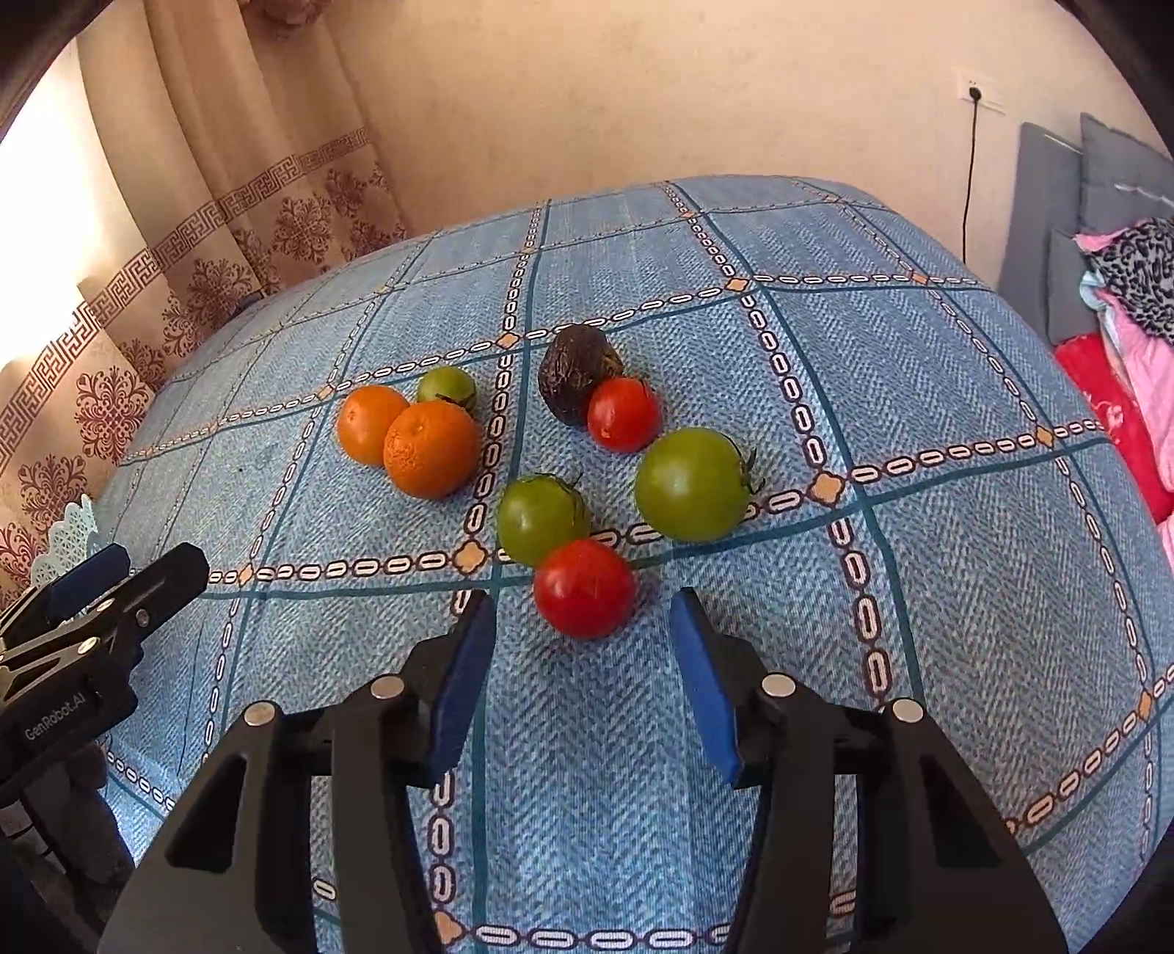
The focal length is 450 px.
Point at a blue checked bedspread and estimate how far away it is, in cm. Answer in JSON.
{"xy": [947, 538], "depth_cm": 11.1}
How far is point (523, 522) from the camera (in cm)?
13.5
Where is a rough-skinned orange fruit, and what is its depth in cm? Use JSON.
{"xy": [434, 442], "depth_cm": 16.0}
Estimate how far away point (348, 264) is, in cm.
44.4
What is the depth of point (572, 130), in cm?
78.2
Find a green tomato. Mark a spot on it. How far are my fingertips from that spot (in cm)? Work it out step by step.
Where the fingertips would meet: pixel (587, 608), depth ≈ 12.9 cm
Green tomato: pixel (544, 511), depth ≈ 13.4 cm
Forward = object depth − fingertip depth = 13.4 − 12.9 = 0.5 cm
Right of the fingertips ≈ -1.3 cm
Down from the fingertips ≈ -2.8 cm
Straight-line distance = √(forward² + right² + down²) = √(0.5² + (-1.3)² + (-2.8)²) = 3.1 cm
